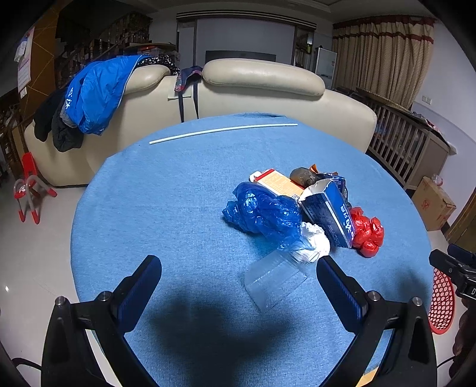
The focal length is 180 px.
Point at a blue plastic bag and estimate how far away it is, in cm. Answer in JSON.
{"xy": [256, 211], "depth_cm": 22.8}
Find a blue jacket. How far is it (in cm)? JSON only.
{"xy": [98, 105], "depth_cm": 51.3}
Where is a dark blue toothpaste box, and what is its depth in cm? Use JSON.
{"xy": [321, 200], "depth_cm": 20.0}
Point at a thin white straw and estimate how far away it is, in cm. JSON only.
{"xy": [265, 125], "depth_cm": 61.4}
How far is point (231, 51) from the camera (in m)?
3.168
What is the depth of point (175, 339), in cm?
14.5
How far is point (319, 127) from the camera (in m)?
0.727
